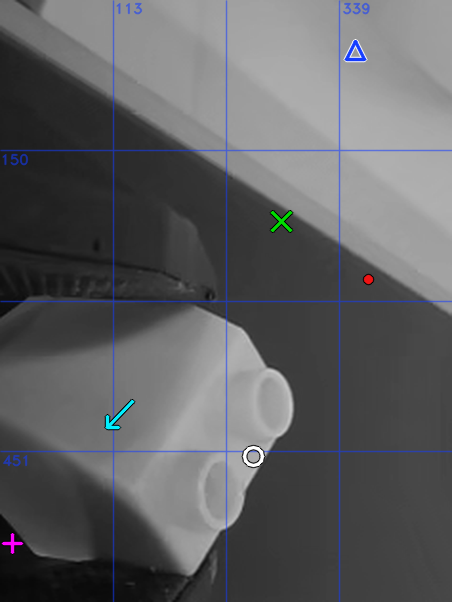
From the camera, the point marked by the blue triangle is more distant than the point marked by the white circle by 24.5 centimetres.
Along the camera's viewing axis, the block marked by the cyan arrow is 8.5 centimetres out.
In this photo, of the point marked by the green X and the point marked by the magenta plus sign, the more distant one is the point marked by the green X.
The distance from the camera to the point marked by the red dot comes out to 15.8 centimetres.
